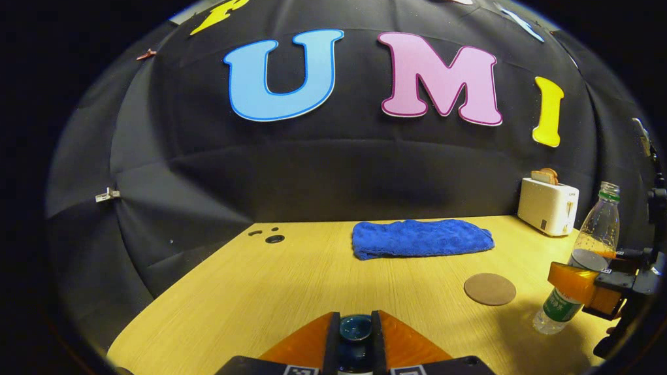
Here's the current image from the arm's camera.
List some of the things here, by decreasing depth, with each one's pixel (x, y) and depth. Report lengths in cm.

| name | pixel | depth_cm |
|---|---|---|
| blue towel | [407, 238] | 46.2 |
| round cork coaster | [486, 289] | 27.8 |

